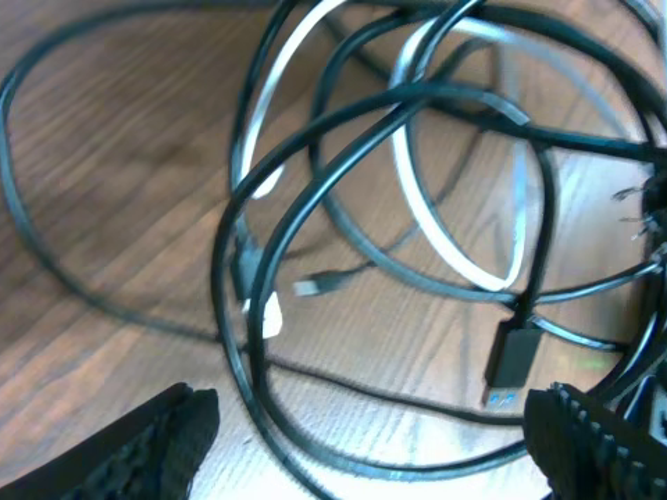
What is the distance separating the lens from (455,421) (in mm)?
321

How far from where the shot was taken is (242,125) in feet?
1.018

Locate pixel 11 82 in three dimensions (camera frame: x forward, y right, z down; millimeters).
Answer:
(263, -176, -92)

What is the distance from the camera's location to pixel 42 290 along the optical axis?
0.787 feet

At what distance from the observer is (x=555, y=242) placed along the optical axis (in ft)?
1.398

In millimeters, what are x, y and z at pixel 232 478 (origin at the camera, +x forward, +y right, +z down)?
(251, -54, 125)

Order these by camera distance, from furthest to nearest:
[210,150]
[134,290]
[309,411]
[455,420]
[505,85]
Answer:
[505,85] → [455,420] → [210,150] → [309,411] → [134,290]

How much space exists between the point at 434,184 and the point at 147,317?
0.789 ft

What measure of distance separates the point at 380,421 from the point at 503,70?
15.05 inches

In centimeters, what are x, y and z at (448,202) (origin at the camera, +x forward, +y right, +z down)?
(37.8, 9.8, -4.1)

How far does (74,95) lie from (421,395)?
0.951 ft

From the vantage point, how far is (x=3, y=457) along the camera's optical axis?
216mm

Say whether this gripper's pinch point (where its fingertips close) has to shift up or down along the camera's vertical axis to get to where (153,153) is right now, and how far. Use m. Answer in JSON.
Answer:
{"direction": "up", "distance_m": 0.093}

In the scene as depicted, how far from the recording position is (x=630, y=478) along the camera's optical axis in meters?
0.062

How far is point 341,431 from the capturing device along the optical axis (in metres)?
0.284

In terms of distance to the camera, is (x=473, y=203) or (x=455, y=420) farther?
(x=473, y=203)

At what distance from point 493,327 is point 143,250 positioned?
266mm

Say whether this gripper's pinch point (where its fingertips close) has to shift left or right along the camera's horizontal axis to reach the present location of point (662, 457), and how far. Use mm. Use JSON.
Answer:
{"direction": "right", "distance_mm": 39}

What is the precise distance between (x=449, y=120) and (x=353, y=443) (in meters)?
0.288

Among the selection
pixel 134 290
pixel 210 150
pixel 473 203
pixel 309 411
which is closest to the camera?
pixel 134 290

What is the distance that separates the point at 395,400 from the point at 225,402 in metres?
0.113

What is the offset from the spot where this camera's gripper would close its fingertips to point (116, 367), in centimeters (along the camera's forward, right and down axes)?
(14.9, -12.0, 2.7)

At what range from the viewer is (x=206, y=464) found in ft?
0.812

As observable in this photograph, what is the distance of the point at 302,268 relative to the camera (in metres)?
0.304

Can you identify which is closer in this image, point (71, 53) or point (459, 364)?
point (71, 53)

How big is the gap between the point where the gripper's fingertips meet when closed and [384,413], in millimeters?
220
